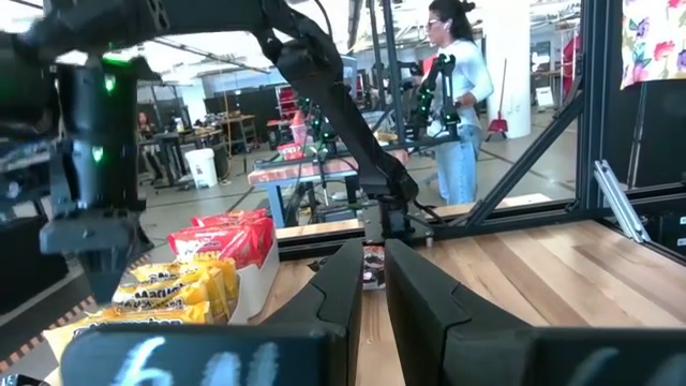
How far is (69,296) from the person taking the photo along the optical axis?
2606 millimetres

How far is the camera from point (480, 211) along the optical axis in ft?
2.132

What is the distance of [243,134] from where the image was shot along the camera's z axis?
4938mm

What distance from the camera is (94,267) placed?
0.295 meters

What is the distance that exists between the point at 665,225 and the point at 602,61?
32.0 centimetres

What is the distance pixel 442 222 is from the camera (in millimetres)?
667

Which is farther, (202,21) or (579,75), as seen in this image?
(579,75)

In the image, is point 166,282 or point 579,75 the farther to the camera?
point 579,75

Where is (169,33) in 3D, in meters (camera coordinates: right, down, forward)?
(-0.165, -0.152, 0.324)

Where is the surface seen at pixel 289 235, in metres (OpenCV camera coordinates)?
(-0.122, 0.088, 0.770)

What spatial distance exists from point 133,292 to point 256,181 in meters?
1.337

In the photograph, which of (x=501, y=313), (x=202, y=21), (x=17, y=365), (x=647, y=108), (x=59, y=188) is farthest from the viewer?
(x=647, y=108)

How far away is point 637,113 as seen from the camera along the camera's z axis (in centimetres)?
262.8

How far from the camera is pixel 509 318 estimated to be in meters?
0.061

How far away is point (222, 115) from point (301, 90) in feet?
15.589

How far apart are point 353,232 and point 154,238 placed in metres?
3.427

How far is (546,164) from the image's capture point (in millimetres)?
3780

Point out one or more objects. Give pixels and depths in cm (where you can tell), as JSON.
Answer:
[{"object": "person", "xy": [459, 100]}, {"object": "wooden worktop", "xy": [537, 267], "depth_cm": 51.5}]
